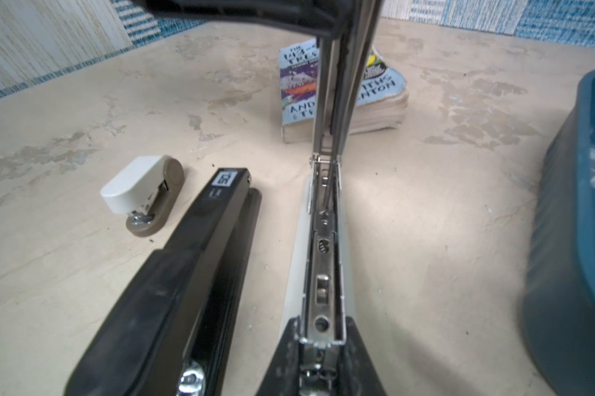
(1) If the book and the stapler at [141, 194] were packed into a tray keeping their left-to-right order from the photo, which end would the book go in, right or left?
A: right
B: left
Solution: A: right
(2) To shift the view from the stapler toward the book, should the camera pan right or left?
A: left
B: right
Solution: B: right
